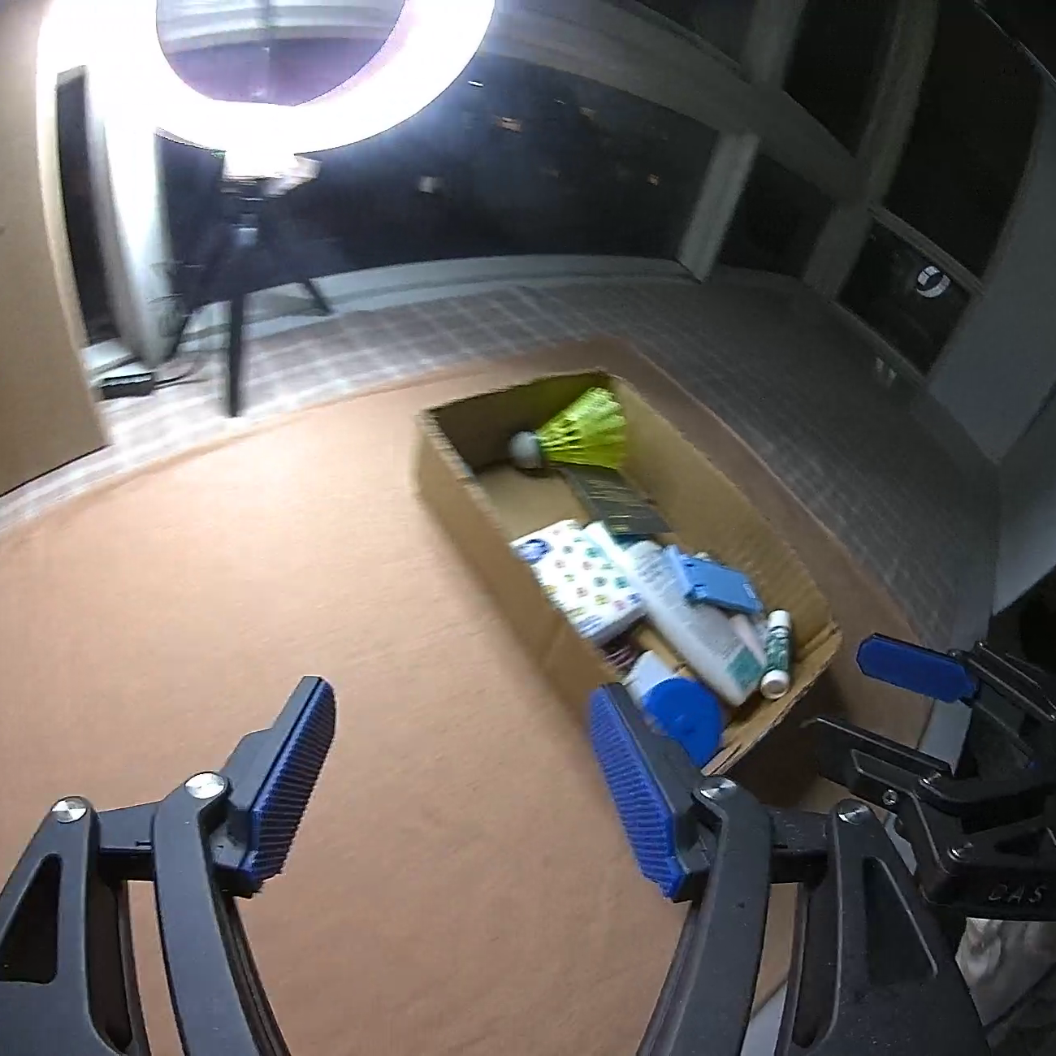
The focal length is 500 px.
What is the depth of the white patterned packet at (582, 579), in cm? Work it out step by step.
Physical size: about 7.8 cm
Endpoints: (541, 529), (624, 630)
Size in pixels = sqrt((624 - 541)^2 + (630 - 529)^2) = 131 px
Distance from the camera = focal length * physical size / size in pixels = 500 * 7.8 / 131 = 29.8 cm
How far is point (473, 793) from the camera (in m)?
0.24
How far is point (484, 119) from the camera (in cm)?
43.6
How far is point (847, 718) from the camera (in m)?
0.28
